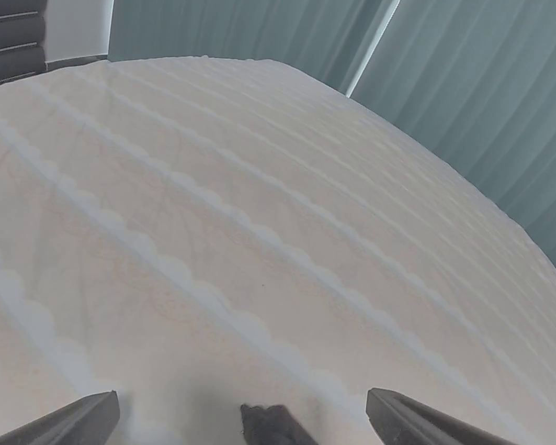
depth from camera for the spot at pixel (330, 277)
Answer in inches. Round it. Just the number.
8
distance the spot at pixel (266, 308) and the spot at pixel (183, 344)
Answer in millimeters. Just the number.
56
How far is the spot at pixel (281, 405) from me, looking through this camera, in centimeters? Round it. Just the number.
12
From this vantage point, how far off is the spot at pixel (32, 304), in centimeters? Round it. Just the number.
10
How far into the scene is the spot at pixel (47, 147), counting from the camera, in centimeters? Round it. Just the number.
19
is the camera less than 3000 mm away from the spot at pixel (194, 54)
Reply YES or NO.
YES
